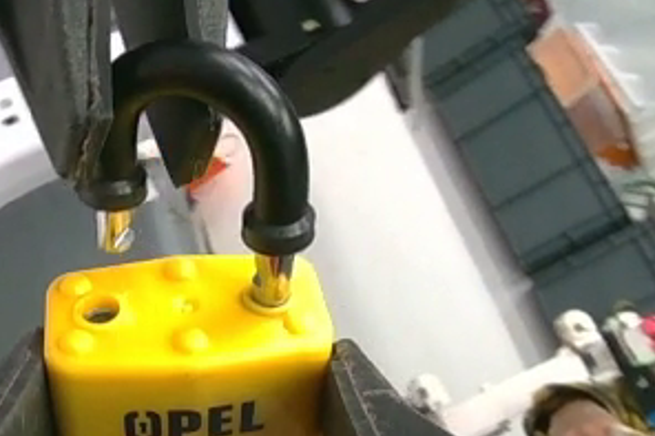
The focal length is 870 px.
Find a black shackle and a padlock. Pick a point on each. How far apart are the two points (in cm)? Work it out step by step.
Black shackle: pixel (204, 71), depth ~ 11.2 cm
Padlock: pixel (189, 359), depth ~ 12.6 cm
Difference in the image plane ~ 3.9 cm
Depth difference = 12.6 - 11.2 = 1.4 cm
Straight-line distance = sqrt(difference in the image plane**2 + depth difference**2) = sqrt(3.9**2 + 1.4**2) = 4.1 cm
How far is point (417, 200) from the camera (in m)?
2.41
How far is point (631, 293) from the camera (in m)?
2.18
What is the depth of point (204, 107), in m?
0.12
